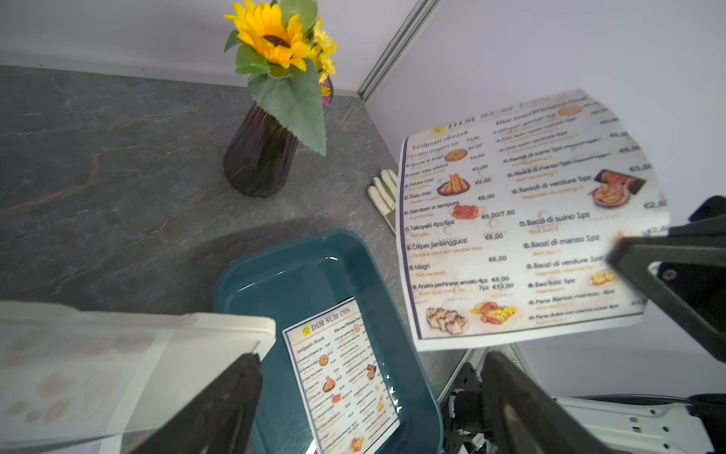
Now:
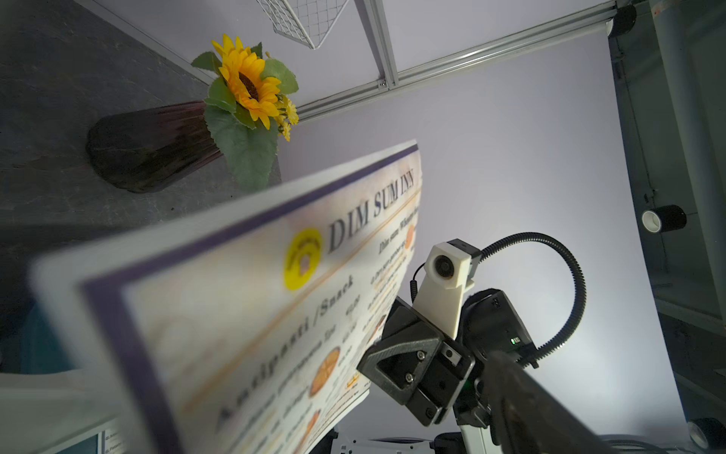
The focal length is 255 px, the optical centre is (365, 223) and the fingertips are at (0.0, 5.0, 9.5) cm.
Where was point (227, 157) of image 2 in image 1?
[278, 117]
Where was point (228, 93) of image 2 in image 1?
[256, 55]
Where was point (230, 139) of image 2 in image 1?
[276, 100]
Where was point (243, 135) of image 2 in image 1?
[287, 91]
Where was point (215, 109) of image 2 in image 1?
[255, 79]
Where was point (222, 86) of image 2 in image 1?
[248, 51]
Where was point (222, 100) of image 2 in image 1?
[251, 64]
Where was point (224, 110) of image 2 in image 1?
[261, 74]
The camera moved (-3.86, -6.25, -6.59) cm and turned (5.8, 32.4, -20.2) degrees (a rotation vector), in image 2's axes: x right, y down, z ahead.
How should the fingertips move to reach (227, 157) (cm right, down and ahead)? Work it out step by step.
Same point in image 1: (278, 117)
Lens distortion: small
With the camera's turn undone = (278, 117) rotated by (-5.8, -32.4, 20.2) degrees = (131, 48)
Disparity in y = 48 − 157 = -109 px
Pixels from centre = 48 − 223 = -175 px
Depth = (focal length × move down − pixels from centre × move ahead) ÷ disparity = (255 × (-6.25) − (-175) × (-6.59)) ÷ (-109) = (-1593.75 − 1153.25) ÷ (-109) = -2747 ÷ (-109) = 25.2 cm
Right of the camera ≈ -13.7 cm
Down from the camera ≈ -6.1 cm
From the fingertips = (right, down, depth) − fingertips = (-13.7, -6.1, 25.2) − (0.0, 5.0, 9.5) = (-13.7, -11.1, 15.7) cm
Between the fingers? no
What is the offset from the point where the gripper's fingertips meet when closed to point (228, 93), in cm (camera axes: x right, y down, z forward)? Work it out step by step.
Same point in image 1: (256, 55)
Lens distortion: small
With the camera's turn undone = (256, 55) rotated by (-5.8, -32.4, 20.2) degrees = (134, -39)
Disparity in y = -39 − 93 = -132 px
Pixels from centre = -39 − 223 = -262 px
Depth = (focal length × move down − pixels from centre × move ahead) ÷ disparity = (255 × (-6.25) − (-262) × (-6.59)) ÷ (-132) = (-1593.75 − 1726.58) ÷ (-132) = -3320.33 ÷ (-132) = 25.2 cm
Right of the camera ≈ -13.6 cm
Down from the camera ≈ -12.1 cm
From the fingertips = (right, down, depth) − fingertips = (-13.6, -12.1, 25.2) − (0.0, 5.0, 9.5) = (-13.6, -17.1, 15.7) cm
Between the fingers? no
